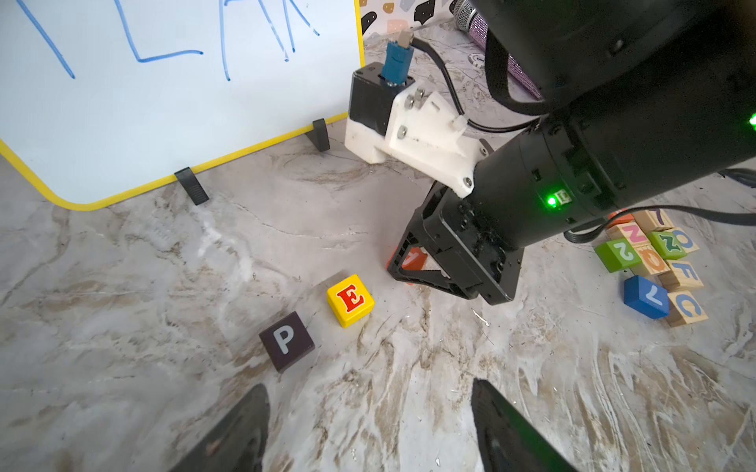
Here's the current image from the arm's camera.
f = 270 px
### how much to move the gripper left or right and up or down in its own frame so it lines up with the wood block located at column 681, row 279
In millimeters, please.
Move 323 mm right and 67 mm down.

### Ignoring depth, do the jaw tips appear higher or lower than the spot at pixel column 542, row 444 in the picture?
The jaw tips are higher in the picture.

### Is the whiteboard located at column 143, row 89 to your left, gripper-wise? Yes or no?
yes

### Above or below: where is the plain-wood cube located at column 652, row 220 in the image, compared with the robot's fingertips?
In the image, the plain-wood cube located at column 652, row 220 is above the robot's fingertips.

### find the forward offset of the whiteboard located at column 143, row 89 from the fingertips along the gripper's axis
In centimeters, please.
17 cm from the fingertips.

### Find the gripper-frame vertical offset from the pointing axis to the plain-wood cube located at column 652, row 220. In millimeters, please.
You'd move 29 mm down.

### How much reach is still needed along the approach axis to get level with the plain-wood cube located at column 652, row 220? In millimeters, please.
Still 231 mm.

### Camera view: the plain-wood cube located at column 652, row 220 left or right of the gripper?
For the plain-wood cube located at column 652, row 220, it's right.

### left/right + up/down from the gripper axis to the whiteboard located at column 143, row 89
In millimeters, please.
Shift 175 mm left and 96 mm up.

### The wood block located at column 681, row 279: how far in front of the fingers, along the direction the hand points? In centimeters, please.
I'd say 17 cm.

